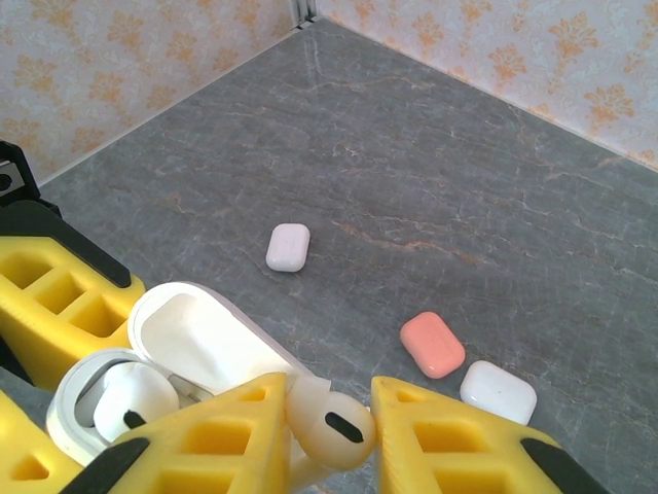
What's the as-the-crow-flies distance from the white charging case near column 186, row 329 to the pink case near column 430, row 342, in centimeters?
31.6 centimeters
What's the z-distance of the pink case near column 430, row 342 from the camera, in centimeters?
37.3 centimeters
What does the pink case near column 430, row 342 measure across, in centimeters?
5.8 centimeters
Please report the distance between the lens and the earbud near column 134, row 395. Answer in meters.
0.078 meters
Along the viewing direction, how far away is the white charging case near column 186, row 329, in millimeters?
91 millimeters
